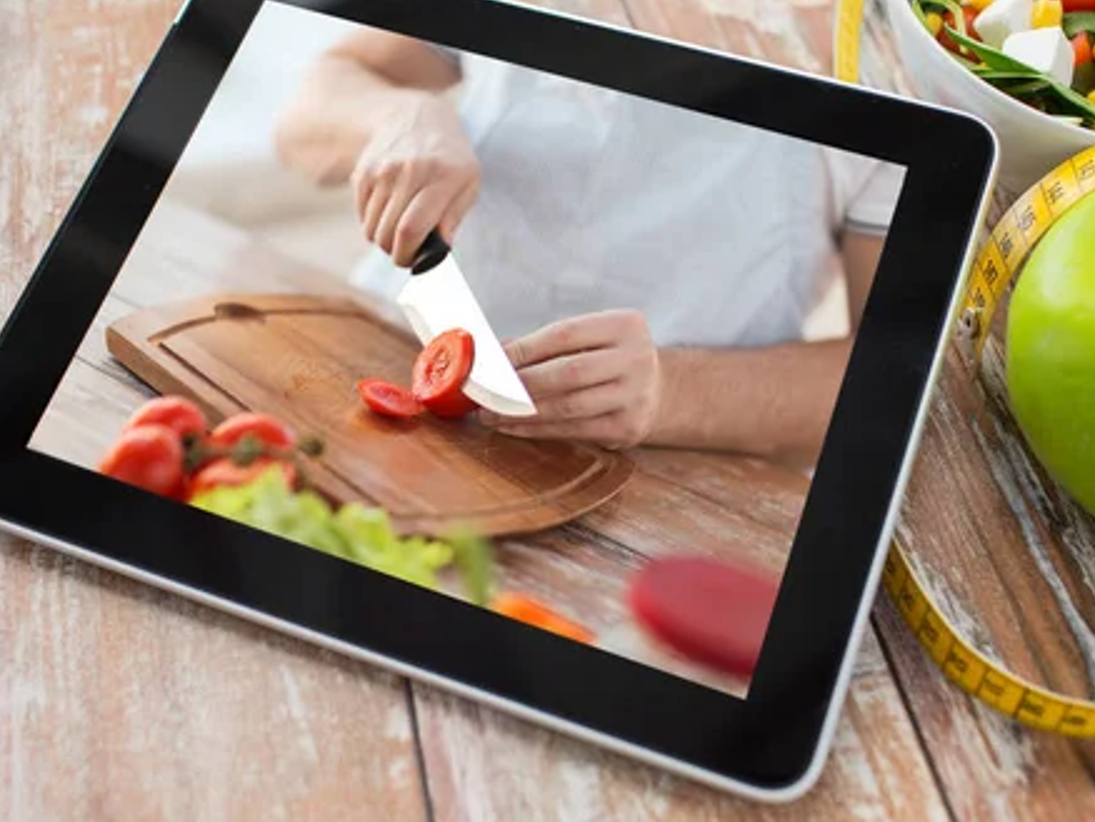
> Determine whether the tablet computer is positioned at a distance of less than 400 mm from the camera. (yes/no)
No
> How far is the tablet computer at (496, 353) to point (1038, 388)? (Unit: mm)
141 mm
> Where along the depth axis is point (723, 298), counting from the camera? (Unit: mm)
586 mm
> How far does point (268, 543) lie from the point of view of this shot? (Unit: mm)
556 mm
